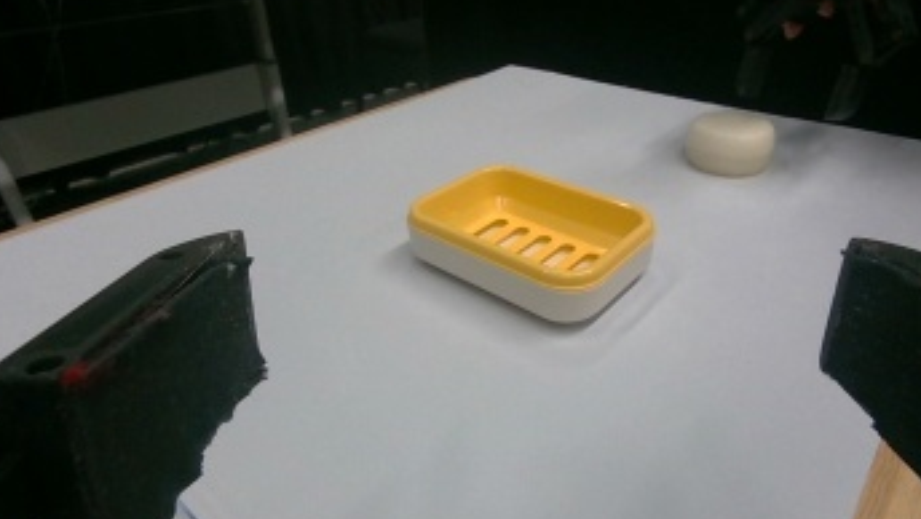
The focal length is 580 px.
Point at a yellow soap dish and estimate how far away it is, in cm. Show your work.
Position in the image: (531, 239)
Edges: (410, 205), (635, 276)
Size in the image = √((635 − 410)² + (276 − 205)²) = 236 px
Actual size ≈ 13.7 cm
Distance from the camera = focal length × actual size ÷ size in the image = 580 × 13.7 ÷ 236 = 33.7 cm
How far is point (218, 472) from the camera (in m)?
0.236
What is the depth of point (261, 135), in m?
2.339
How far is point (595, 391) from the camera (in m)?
0.268
